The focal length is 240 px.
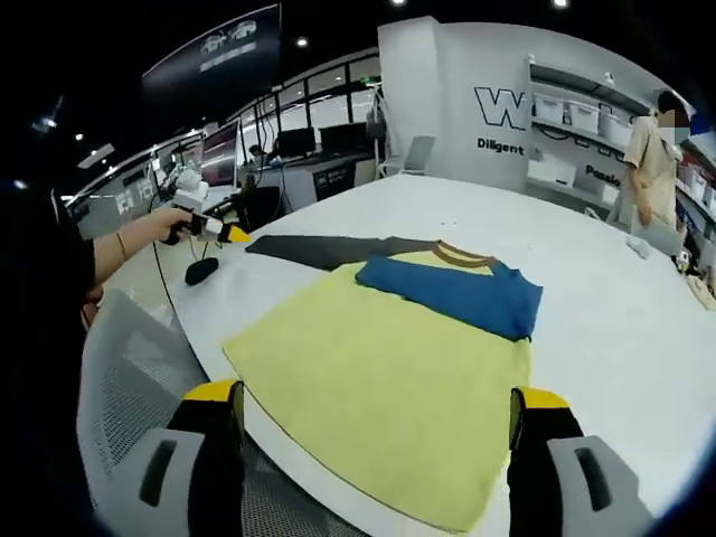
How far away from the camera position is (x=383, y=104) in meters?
2.074

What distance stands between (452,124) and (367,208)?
2.280m

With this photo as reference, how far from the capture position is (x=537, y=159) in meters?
1.533

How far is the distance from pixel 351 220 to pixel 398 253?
0.236 meters

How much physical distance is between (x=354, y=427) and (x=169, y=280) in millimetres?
618

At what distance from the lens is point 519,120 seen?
5.499 ft

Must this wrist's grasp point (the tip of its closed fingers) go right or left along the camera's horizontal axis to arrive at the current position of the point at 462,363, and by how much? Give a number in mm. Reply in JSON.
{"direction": "right", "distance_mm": 96}

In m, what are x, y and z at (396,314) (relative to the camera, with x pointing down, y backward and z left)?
(0.049, -0.326, -0.036)

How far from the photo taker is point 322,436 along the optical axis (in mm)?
191

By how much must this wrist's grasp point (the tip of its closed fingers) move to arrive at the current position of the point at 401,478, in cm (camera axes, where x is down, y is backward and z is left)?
(11.9, -2.4, -1.5)

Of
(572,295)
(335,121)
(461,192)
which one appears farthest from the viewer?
(335,121)

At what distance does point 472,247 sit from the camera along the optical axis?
47.2 cm

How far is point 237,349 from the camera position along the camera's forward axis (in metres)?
0.286

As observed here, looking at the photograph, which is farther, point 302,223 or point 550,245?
point 302,223

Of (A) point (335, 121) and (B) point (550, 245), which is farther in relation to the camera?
(A) point (335, 121)

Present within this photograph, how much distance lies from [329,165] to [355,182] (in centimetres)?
40.5

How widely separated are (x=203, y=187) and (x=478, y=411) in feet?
1.842

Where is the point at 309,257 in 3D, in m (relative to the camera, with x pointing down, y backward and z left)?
(-0.046, -0.481, 0.128)

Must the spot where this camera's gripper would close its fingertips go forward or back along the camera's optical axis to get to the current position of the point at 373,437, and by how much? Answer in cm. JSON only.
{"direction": "forward", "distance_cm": 6.1}

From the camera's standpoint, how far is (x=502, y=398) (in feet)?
0.663

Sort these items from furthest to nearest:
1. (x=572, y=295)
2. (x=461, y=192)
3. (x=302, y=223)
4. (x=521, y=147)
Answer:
(x=521, y=147) > (x=461, y=192) > (x=302, y=223) > (x=572, y=295)

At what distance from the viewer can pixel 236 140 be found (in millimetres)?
544

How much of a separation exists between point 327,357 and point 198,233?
0.353 meters

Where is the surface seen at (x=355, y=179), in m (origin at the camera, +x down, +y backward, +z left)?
(-1.116, -2.457, 0.171)

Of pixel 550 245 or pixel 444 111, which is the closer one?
pixel 550 245

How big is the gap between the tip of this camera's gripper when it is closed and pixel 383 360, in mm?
144

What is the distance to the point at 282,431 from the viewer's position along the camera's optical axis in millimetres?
195
